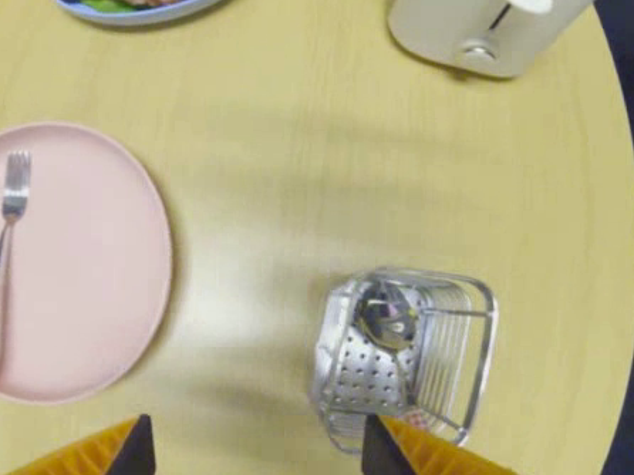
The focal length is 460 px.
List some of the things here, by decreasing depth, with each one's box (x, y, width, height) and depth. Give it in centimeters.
metal wire basket: [310, 267, 188, 187]; 28.6 cm
metal spoon: [353, 280, 65, 73]; 25.5 cm

